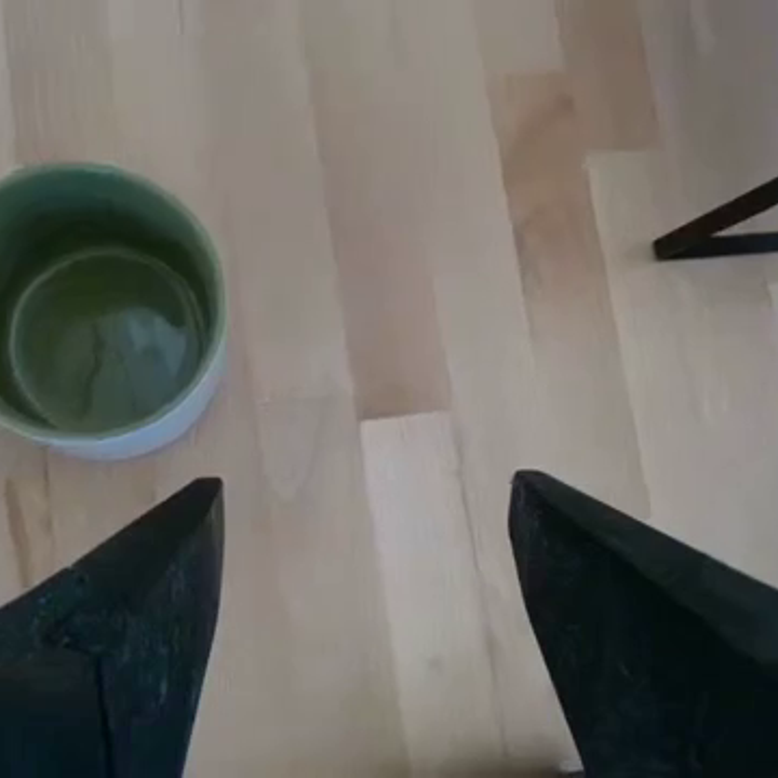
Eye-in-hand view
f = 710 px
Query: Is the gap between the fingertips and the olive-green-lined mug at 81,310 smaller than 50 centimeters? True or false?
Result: true
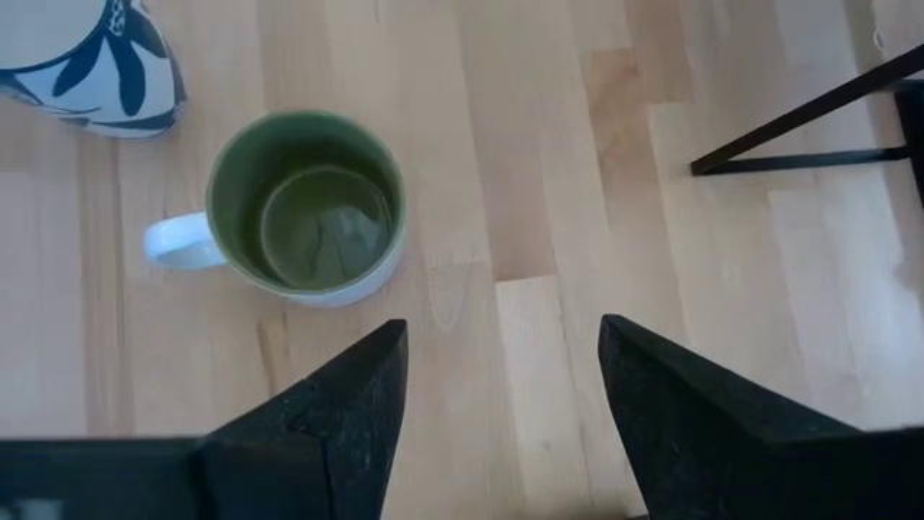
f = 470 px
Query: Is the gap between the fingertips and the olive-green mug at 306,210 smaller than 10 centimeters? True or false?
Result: false
